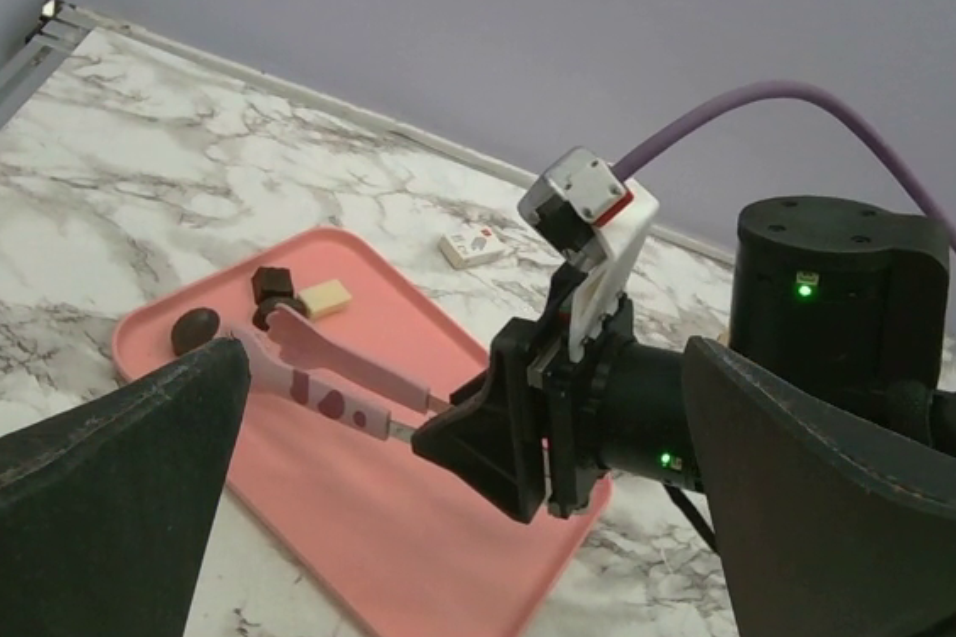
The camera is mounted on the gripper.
Query: whats the distance to the pink tray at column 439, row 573 from the gripper fingers
Result: About 34 cm from the pink tray.
